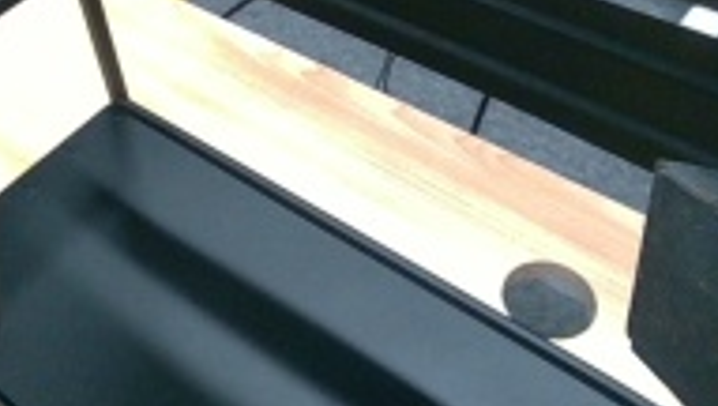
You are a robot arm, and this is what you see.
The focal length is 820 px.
Order the spot at pixel <434, 28> and the spot at pixel <437, 347> by distance to the camera: which is closest?

the spot at pixel <434, 28>

Checking: how far is the spot at pixel <434, 28> from the spot at pixel <437, 347>? (in m)

0.173 metres

Which lies at a shorter distance from the camera: the spot at pixel <652, 283> or the spot at pixel <468, 257>?

the spot at pixel <652, 283>

Is the spot at pixel <231, 84> less than 0.3 metres away from where the picture was taken?

nope

Let me know the depth of the spot at pixel <306, 238>. (in m)

0.447 metres

